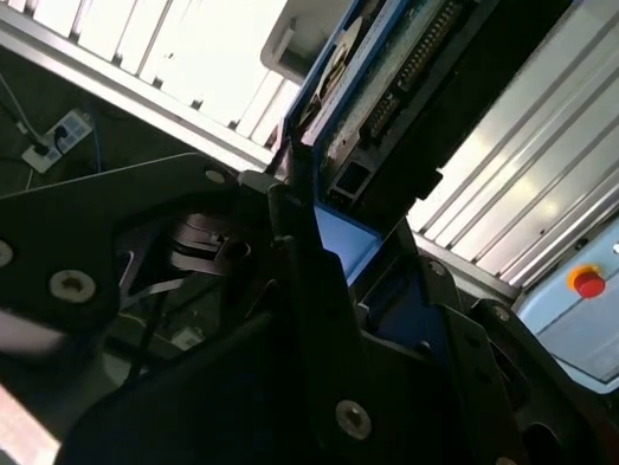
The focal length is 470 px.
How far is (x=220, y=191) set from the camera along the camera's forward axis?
0.341 ft

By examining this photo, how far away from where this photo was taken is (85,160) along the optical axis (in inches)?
53.34

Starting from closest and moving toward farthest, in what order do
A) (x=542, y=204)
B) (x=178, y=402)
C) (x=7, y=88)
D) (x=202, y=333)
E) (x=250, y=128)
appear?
1. (x=178, y=402)
2. (x=250, y=128)
3. (x=542, y=204)
4. (x=7, y=88)
5. (x=202, y=333)

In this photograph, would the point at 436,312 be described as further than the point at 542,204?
No

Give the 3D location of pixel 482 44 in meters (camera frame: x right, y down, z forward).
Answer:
(0.039, -0.043, 0.106)

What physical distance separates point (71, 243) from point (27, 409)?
0.082 ft

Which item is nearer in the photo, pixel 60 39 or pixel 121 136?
pixel 60 39

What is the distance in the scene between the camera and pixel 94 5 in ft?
1.305

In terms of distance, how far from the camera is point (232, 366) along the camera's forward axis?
72 millimetres

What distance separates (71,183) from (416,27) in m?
0.087

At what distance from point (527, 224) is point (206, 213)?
50.3 cm

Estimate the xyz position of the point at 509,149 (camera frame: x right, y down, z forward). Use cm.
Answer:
(20.5, -8.5, 47.8)

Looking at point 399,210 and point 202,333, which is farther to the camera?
point 202,333

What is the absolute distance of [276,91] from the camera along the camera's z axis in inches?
17.43

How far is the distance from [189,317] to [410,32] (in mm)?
1713

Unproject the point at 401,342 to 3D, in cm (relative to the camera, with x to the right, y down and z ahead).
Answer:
(2.2, 2.6, 11.2)

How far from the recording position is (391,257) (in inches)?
5.28

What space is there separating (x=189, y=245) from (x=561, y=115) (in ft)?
1.516

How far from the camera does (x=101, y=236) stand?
0.077 metres

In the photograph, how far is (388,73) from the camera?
0.120 metres

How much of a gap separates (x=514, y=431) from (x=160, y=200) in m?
0.076

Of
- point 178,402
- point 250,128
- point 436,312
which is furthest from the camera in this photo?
point 250,128

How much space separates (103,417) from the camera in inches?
2.27
